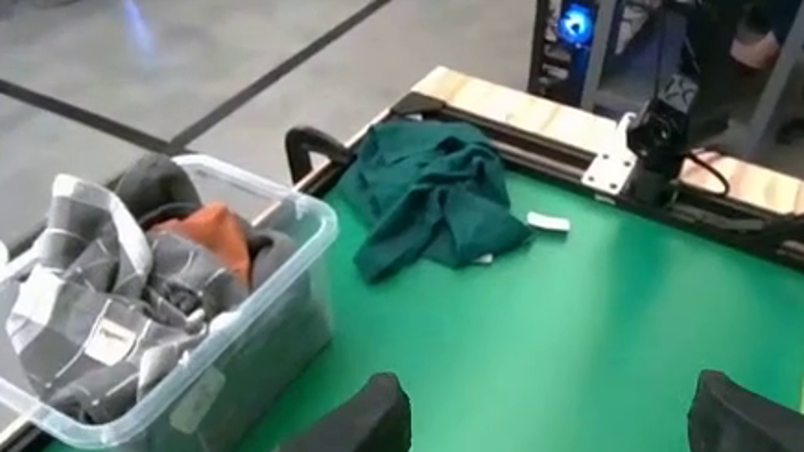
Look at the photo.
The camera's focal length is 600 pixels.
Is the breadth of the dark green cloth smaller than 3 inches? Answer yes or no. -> No
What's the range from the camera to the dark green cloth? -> Approximately 27.4 inches
